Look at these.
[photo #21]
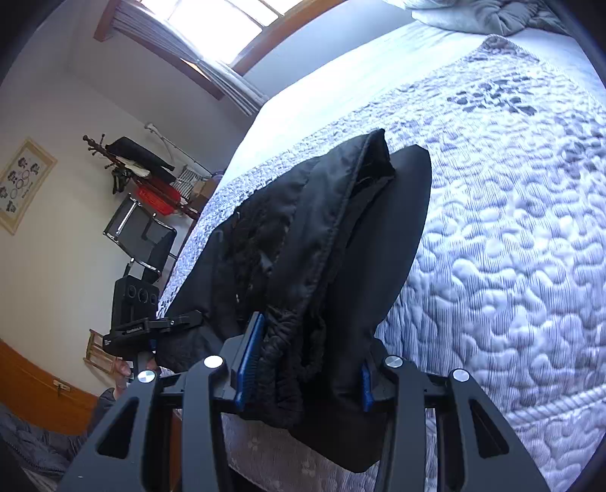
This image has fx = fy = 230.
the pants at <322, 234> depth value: 98 mm.
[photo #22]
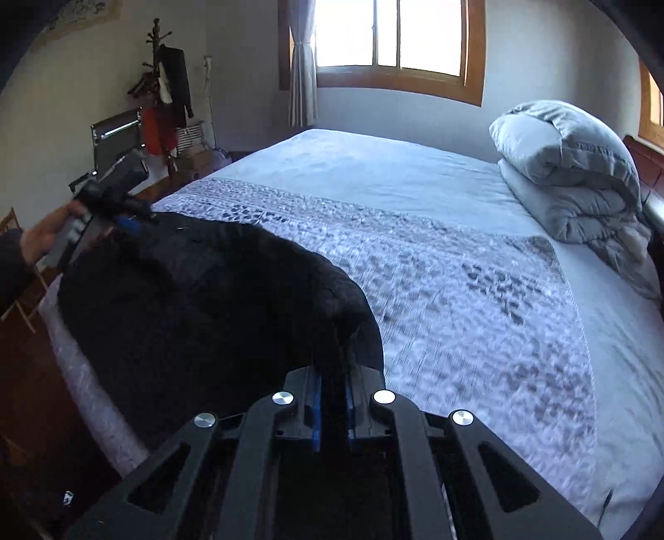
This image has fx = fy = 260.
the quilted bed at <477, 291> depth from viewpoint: 411 mm.
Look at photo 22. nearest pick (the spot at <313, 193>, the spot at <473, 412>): The spot at <473, 412>.
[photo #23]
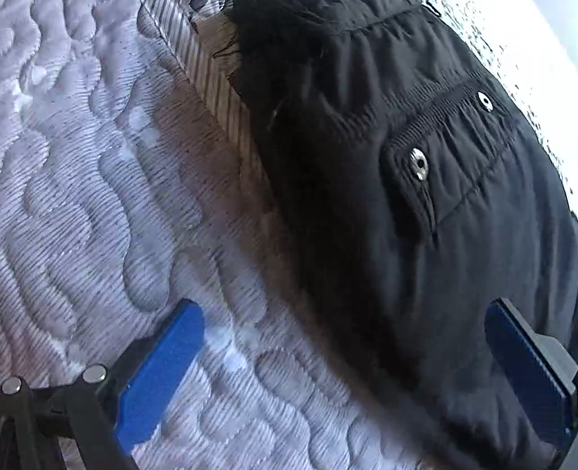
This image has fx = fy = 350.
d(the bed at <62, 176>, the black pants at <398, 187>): 128 mm.
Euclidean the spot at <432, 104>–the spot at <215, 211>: 111 mm.
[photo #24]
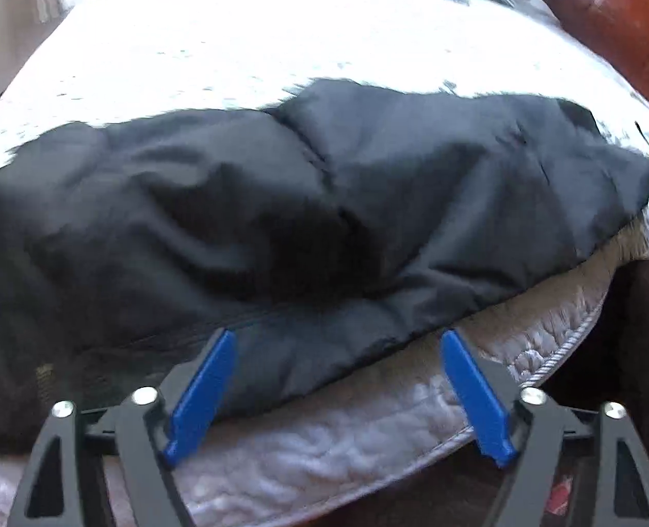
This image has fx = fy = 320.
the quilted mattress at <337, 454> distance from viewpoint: 129 mm.
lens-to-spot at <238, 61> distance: 308 mm.
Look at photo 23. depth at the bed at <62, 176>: 107 mm.
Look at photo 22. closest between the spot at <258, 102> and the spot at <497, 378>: The spot at <497, 378>.
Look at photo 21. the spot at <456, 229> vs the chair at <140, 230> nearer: The spot at <456, 229>.
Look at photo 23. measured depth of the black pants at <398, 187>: 124 mm.
